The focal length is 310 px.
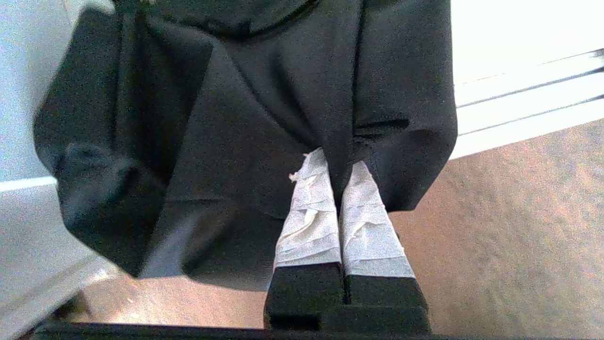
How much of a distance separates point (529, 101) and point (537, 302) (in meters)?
0.367

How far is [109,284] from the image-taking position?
0.480m

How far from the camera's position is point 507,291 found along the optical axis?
1.877 ft

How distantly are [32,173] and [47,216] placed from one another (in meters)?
0.041

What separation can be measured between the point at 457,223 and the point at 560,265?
203mm

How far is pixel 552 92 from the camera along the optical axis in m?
0.487

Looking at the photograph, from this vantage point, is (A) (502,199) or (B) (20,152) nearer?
(B) (20,152)

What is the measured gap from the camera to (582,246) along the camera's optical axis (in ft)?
1.830

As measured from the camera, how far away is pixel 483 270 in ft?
1.867

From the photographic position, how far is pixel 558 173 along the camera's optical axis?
544mm

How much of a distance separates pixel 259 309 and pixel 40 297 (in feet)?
1.008

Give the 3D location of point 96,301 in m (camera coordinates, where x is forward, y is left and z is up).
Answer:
(0.472, 0.314, -0.194)

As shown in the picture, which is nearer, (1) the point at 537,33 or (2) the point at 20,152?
(2) the point at 20,152

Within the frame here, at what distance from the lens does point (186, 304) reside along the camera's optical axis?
48.6 cm

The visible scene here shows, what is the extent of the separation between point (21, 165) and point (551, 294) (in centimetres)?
78.9

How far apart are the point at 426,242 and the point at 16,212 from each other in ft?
1.807

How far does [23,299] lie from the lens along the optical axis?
23.7 centimetres

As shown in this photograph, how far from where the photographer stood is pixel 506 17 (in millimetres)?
477

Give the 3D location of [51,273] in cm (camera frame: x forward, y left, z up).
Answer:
(26.9, 21.8, -8.6)

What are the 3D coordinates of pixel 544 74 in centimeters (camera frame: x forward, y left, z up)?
(48.6, -38.4, 15.7)
